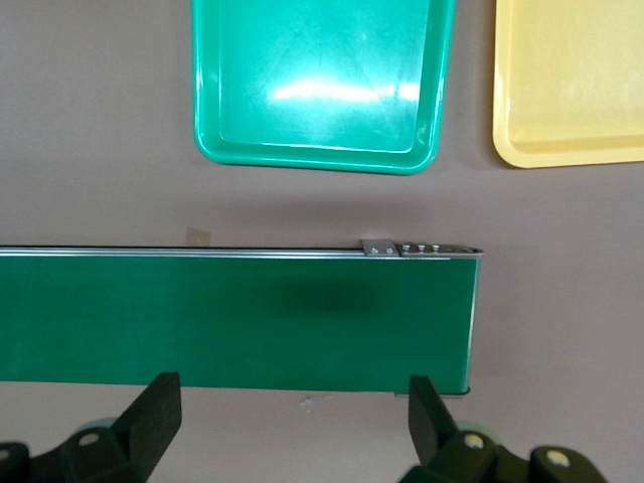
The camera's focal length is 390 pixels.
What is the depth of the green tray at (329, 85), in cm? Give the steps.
Real size ≈ 25.0 cm
Edge pixels: (194, 87), (444, 87)
Size in the image = 444 - 194 = 250 px
Distance from the camera = focal length · real size / size in the image = 390 · 25.0 / 250 = 39.0 cm
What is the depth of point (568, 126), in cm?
40.3
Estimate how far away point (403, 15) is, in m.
0.387
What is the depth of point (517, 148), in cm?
39.2
